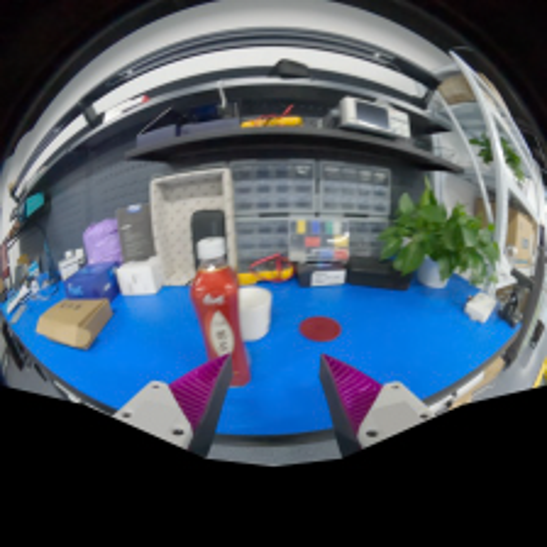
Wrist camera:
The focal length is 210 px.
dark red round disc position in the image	(321, 328)
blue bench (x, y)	(367, 347)
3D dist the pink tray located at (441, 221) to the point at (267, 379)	Not in frame
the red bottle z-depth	24.5 centimetres
